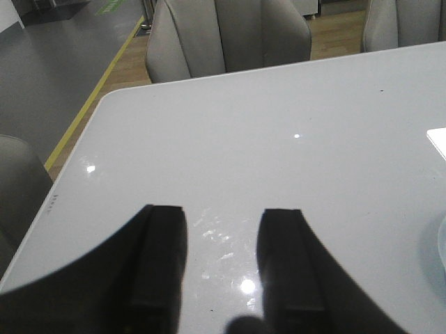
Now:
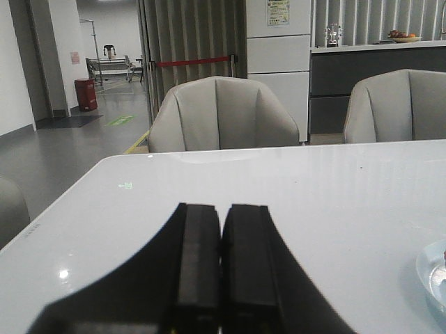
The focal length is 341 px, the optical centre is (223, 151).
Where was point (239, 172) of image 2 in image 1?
[248, 106]
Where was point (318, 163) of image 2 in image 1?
[334, 86]
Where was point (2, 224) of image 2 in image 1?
[21, 183]
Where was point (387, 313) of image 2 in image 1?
[403, 292]
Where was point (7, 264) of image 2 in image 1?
[37, 246]
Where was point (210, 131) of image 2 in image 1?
[211, 41]
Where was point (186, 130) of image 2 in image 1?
[185, 43]
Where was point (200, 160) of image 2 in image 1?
[205, 91]
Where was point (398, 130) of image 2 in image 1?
[424, 21]
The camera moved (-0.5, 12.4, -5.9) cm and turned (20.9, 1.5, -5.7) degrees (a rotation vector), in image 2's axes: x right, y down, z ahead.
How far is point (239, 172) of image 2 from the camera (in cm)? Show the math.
Match in image 1: (248, 106)
Lens distortion: small
Without the rotation = (248, 106) rotated by (-20.9, -1.5, 5.7) degrees = (237, 234)
Shift in y = 234 - 172 = 62 px
Pixels from centre = 234 - 151 = 83 px
Depth = (focal length * move down - pixels from centre * move ahead) / shift = (341 * 12.4 - 83 * (-5.9)) / 62 = (4228.4 - (-489.7)) / 62 = 4718.1 / 62 = 76.1 cm
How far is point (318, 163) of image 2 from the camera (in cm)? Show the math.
Match in image 1: (334, 86)
Lens distortion: small
Without the rotation = (334, 86) rotated by (-20.9, -1.5, 5.7) degrees = (324, 223)
Shift in y = 223 - 163 = 60 px
Pixels from centre = 223 - 151 = 72 px
Depth = (focal length * move down - pixels from centre * move ahead) / shift = (341 * 12.4 - 72 * (-5.9)) / 60 = (4228.4 - (-424.8)) / 60 = 4653.2 / 60 = 77.6 cm
